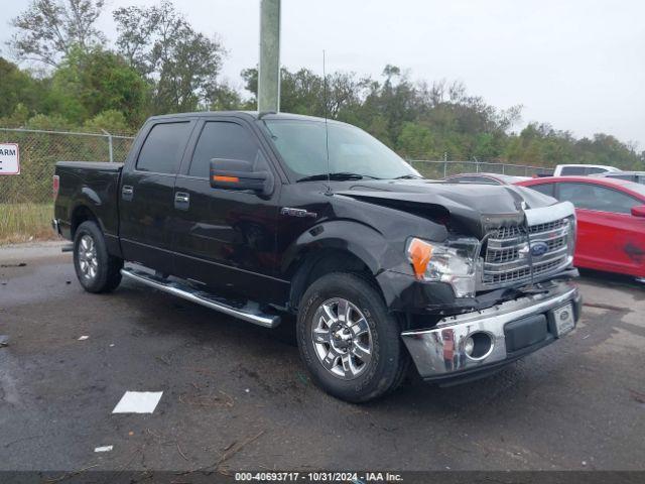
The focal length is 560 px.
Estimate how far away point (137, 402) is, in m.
3.764
